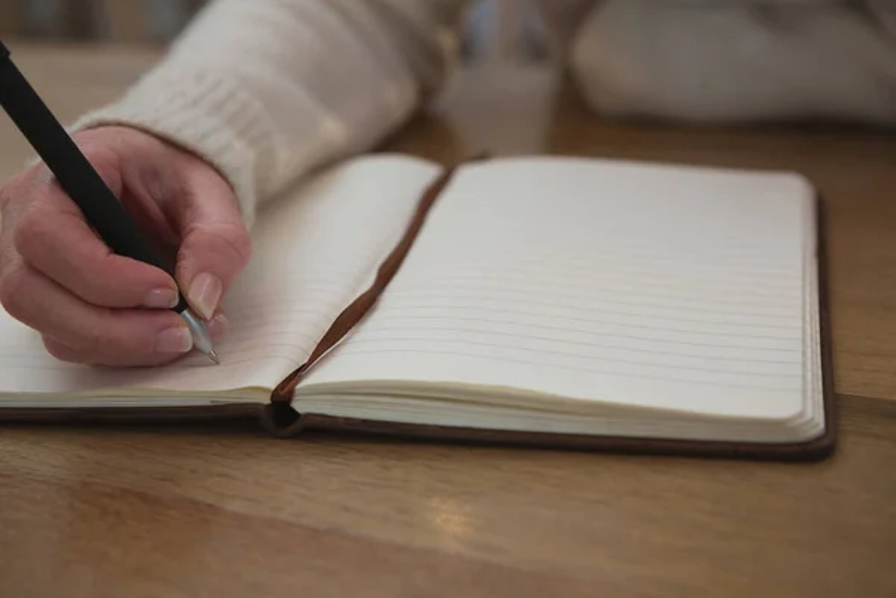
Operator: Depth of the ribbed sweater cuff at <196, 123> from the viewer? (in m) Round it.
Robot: 0.50
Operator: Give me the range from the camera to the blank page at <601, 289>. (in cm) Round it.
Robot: 45
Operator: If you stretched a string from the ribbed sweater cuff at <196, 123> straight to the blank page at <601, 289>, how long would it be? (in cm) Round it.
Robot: 15
